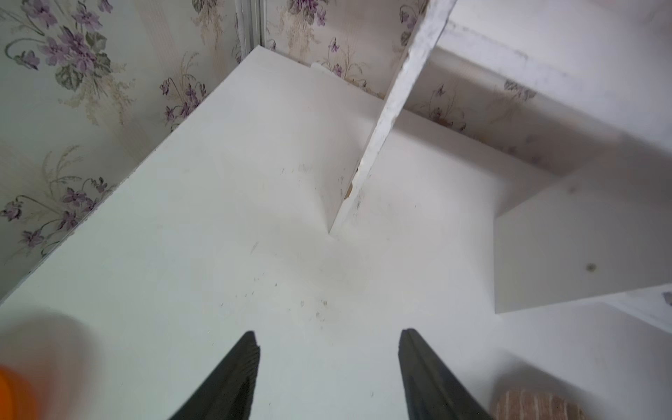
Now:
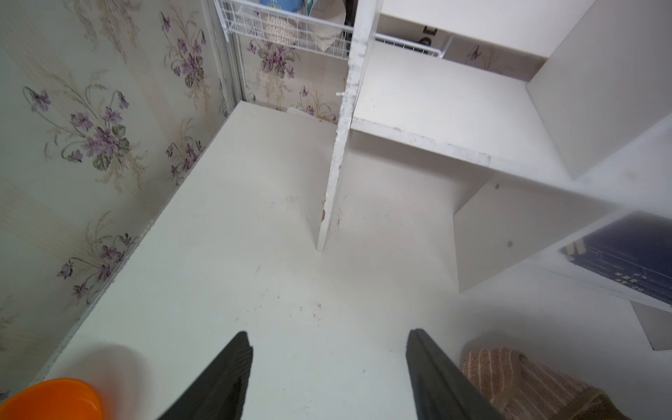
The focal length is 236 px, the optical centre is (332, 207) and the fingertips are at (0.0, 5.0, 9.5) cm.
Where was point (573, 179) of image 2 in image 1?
out of view
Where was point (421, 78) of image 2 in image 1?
[535, 6]
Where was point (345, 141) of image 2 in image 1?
[417, 72]
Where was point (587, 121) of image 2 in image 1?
out of view
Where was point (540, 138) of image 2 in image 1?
out of view
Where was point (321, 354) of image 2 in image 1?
[322, 366]
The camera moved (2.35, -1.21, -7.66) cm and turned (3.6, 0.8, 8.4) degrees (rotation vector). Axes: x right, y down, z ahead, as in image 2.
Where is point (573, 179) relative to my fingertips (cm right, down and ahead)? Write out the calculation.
Match in image 1: out of view, so can't triangulate
Estimated depth ≈ 18.6 cm
Right of the camera ≈ 19.1 cm
Down from the camera ≈ -2.1 cm
From the fingertips = (right, down, depth) − fingertips = (19.1, -2.1, 18.6) − (0.0, 5.0, 9.5) = (19.1, -7.1, 9.1) cm
Between the fingers? no
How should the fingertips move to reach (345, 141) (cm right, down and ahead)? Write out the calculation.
Match in image 1: (417, 72)
Lens distortion: small
Without the rotation = (417, 72) rotated by (-3.6, -0.8, -8.4) degrees = (392, 81)
Shift in y = 81 − 141 = -60 px
Pixels from centre = 81 − 207 = -126 px
Depth = (focal length × move down − pixels from centre × move ahead) ÷ shift = (236 × (-1.21) − (-126) × (-7.66)) ÷ (-60) = (-285.56 − 965.16) ÷ (-60) = -1250.72 ÷ (-60) = 20.8 cm
Right of the camera ≈ 1.2 cm
Down from the camera ≈ -5.4 cm
From the fingertips = (right, down, depth) − fingertips = (1.2, -5.4, 20.8) − (0.0, 5.0, 9.5) = (1.2, -10.4, 11.3) cm
Between the fingers? no
